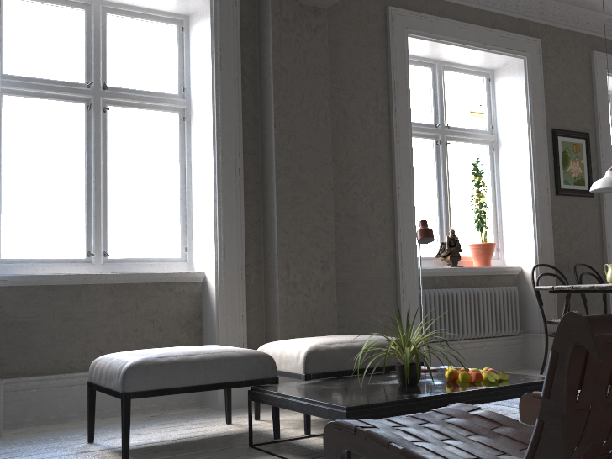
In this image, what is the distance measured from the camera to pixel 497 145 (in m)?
6.96

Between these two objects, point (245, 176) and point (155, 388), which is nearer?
point (155, 388)

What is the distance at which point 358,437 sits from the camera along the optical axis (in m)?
2.13

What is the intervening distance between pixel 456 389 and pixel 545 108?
4145 millimetres

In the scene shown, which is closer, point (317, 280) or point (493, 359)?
point (317, 280)

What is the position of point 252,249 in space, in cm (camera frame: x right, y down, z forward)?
(-37, 13, 509)

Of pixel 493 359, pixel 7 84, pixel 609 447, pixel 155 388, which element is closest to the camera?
pixel 609 447

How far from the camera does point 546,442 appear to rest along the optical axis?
1.57 m

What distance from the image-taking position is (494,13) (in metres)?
6.56

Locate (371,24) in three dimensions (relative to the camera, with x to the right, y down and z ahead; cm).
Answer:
(51, -160, 580)

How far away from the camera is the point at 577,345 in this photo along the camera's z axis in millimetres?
1608

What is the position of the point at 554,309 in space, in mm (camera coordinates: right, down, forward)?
(2194, 708, 6601)

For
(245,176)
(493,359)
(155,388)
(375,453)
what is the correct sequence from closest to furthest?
(375,453) → (155,388) → (245,176) → (493,359)

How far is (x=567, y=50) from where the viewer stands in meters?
7.05

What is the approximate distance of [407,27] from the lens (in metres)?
5.96

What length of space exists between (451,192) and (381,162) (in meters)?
5.95

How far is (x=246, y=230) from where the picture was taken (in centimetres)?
508

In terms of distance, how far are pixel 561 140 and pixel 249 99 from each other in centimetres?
323

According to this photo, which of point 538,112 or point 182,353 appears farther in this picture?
point 538,112

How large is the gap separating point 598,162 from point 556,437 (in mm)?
6139

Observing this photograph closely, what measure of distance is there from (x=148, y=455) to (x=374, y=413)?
119 cm

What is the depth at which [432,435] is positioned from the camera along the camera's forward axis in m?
2.15

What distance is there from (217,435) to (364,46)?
10.5ft
